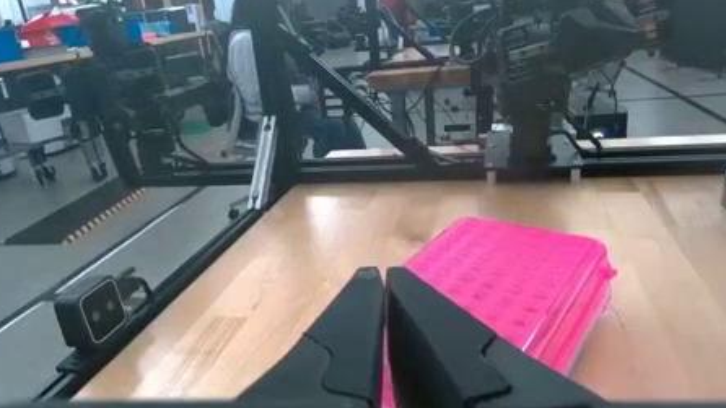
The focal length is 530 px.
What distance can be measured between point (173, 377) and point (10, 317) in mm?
2258

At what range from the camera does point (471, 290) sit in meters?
0.346

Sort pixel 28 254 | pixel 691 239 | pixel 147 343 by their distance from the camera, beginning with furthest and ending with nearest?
1. pixel 28 254
2. pixel 691 239
3. pixel 147 343

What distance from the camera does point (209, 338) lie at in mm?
436

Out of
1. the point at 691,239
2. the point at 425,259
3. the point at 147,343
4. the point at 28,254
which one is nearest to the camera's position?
the point at 425,259

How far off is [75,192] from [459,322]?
4373 millimetres

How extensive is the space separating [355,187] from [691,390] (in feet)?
1.680

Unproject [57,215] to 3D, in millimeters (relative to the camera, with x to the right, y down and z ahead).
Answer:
(-2030, 76, 3411)

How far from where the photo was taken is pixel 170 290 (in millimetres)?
516

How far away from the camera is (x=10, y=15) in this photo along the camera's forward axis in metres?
4.297

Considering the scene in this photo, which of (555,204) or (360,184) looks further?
(360,184)

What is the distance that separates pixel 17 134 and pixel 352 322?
4.686 meters

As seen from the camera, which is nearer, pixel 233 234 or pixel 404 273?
pixel 404 273

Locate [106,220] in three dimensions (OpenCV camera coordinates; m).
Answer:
(-1.589, 0.101, 3.197)

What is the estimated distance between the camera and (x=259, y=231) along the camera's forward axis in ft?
2.142

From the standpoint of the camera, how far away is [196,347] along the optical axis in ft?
1.393

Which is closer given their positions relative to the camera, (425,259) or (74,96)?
(425,259)

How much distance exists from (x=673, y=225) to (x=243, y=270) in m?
0.446

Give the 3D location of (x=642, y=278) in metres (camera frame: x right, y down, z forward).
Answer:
(0.240, 0.065, 0.463)

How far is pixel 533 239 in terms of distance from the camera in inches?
16.12

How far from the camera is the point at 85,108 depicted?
2.602 feet

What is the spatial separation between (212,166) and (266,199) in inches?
6.64

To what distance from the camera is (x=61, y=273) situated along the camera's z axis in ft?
8.252
